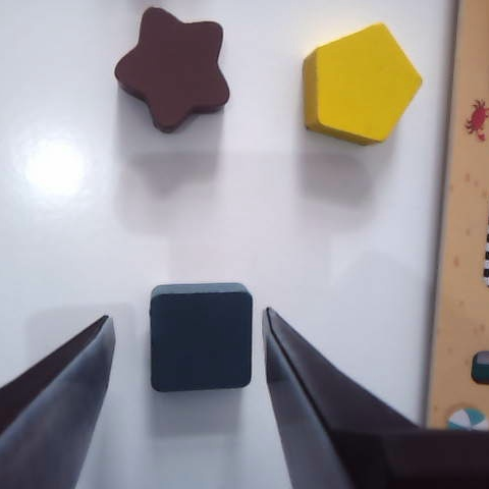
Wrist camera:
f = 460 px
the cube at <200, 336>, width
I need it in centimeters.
Approx. 3.3 cm
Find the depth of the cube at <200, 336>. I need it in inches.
Approx. 6.0 in
